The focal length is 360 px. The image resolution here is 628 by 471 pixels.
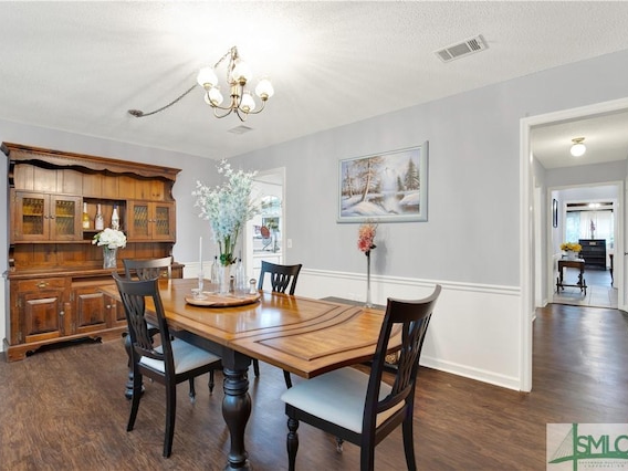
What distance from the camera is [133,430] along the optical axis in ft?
7.38

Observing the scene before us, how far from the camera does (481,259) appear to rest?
3107 mm

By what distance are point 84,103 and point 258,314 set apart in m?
2.85

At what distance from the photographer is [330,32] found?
2.23 metres

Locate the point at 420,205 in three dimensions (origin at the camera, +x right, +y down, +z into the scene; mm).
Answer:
(1015, -290, 3453)

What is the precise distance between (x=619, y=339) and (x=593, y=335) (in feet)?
0.80

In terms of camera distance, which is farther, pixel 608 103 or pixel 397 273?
pixel 397 273

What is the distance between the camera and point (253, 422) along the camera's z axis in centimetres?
237

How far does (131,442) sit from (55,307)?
235 centimetres

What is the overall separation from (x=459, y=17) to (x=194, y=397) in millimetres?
3094

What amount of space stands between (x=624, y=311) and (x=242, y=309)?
640 cm

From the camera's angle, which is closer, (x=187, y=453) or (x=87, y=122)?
(x=187, y=453)

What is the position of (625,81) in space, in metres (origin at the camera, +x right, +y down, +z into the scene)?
(2.11, -1.05, 2.49)

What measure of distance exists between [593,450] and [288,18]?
9.99ft

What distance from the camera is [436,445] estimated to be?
7.02ft

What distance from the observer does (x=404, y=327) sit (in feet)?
4.73

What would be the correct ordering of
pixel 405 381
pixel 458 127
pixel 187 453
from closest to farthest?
pixel 405 381 → pixel 187 453 → pixel 458 127

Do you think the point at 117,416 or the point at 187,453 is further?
the point at 117,416

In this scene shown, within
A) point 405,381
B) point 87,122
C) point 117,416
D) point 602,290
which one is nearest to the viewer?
point 405,381

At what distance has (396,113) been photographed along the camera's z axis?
12.0ft

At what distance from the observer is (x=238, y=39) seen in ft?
7.48

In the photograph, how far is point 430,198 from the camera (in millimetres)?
3406

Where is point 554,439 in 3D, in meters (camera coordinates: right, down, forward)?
(1.45, 1.23, 2.20)
